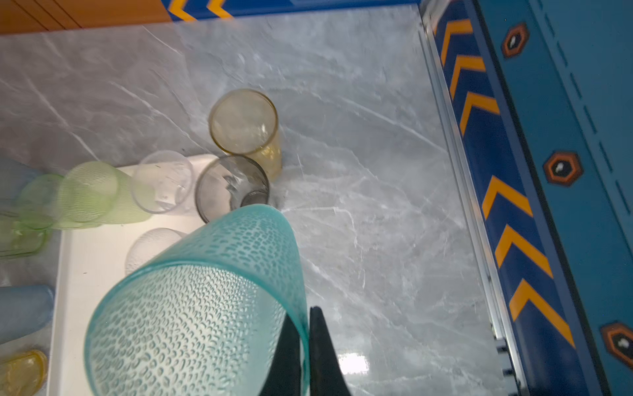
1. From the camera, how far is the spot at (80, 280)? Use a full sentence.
The estimated depth of the spot at (80, 280) from the camera is 35.5 cm.
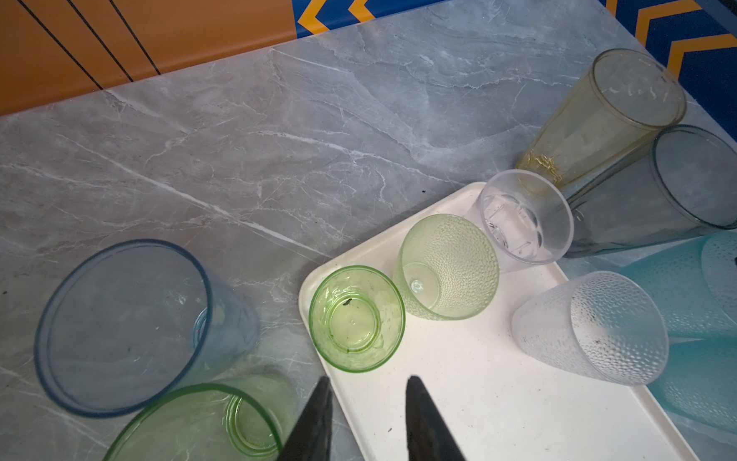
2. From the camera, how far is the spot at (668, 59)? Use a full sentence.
The estimated depth of the spot at (668, 59) from the camera is 51.3 cm.
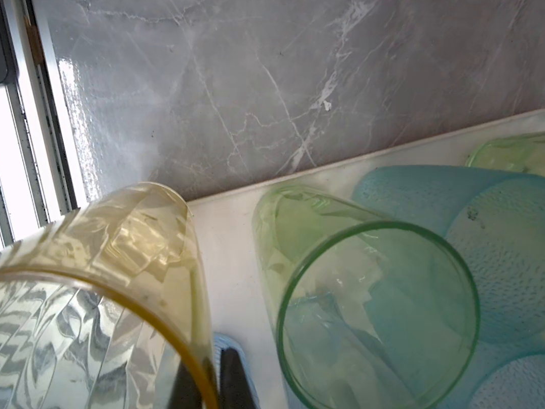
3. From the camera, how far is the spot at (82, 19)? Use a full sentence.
The estimated depth of the spot at (82, 19) from the camera is 21.8 cm.
